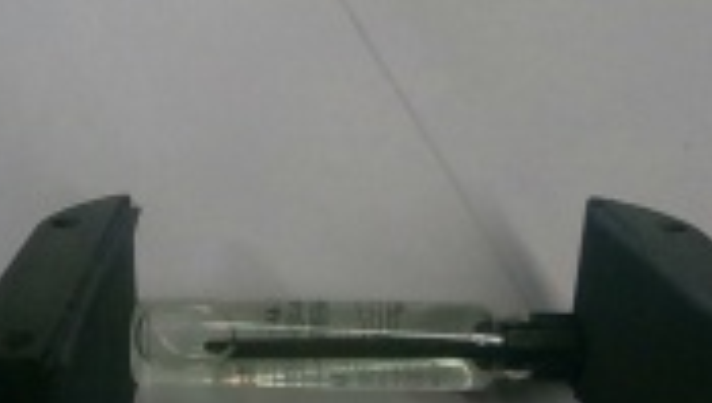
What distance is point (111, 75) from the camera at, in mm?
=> 126 mm
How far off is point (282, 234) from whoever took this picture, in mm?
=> 119 mm
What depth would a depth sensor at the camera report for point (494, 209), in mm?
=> 122 mm
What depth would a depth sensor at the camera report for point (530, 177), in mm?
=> 124 mm
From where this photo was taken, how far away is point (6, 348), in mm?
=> 65 mm
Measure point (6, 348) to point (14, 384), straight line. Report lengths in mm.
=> 3 mm
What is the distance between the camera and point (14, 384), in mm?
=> 63 mm
